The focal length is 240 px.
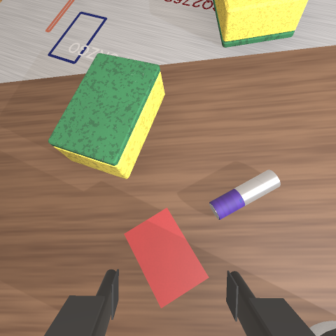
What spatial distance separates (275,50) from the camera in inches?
8.90

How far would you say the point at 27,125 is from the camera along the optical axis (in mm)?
227

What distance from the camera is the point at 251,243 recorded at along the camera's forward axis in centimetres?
16.9

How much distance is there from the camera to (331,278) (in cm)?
15.7

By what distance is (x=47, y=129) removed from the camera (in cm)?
22.3

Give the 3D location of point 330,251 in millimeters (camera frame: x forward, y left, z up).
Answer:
(162, -108, -55)

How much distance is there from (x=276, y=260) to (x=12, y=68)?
312 mm

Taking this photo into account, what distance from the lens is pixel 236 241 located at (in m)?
0.171

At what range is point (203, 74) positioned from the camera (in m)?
0.225

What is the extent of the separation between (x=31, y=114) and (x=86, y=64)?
0.076 m

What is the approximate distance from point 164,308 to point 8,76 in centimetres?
27.6

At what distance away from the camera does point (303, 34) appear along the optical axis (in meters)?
0.229

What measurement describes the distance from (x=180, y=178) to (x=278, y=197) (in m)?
0.074

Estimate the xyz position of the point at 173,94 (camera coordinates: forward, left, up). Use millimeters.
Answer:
(221, -5, 68)

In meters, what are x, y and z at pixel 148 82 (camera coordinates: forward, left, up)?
(0.183, 0.015, 0.066)

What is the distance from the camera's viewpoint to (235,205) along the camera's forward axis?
16.7 cm
